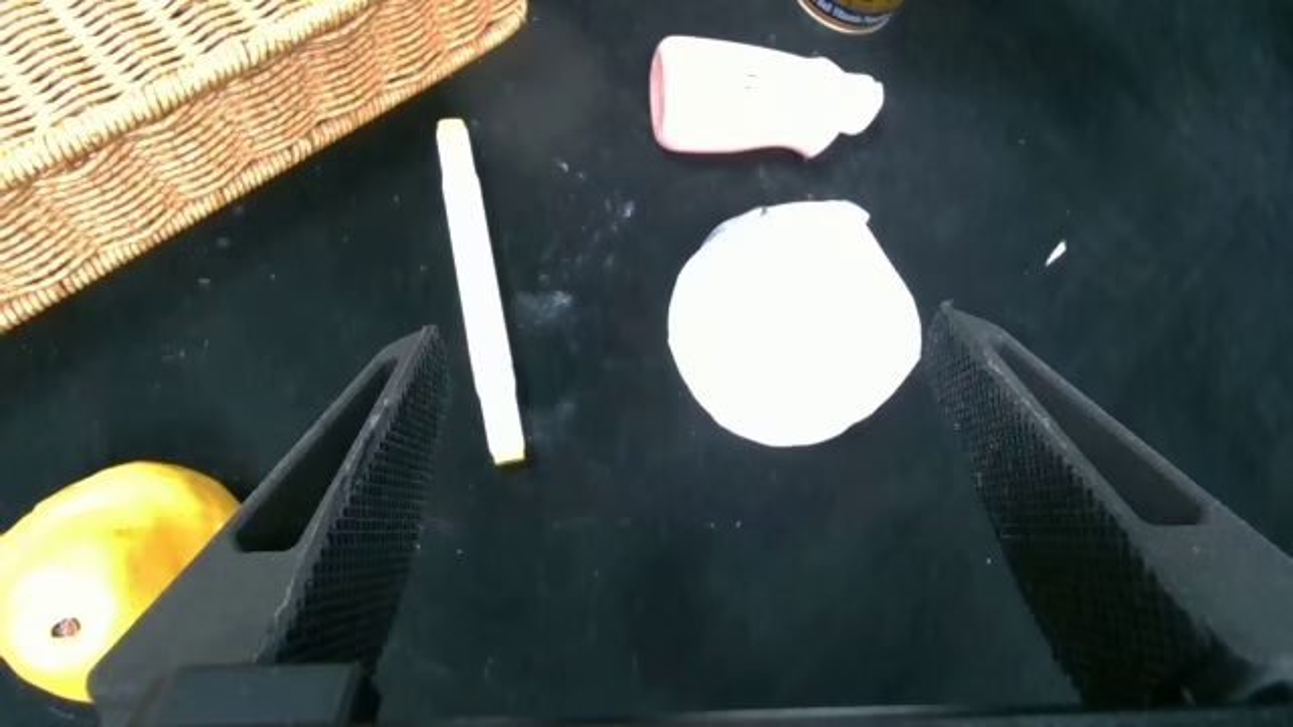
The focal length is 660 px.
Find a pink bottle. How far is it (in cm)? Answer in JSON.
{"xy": [742, 97], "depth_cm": 30.3}
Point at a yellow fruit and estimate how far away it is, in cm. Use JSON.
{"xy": [95, 552], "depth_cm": 16.4}
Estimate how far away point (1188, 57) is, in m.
0.415
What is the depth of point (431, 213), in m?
0.285
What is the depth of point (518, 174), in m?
0.298
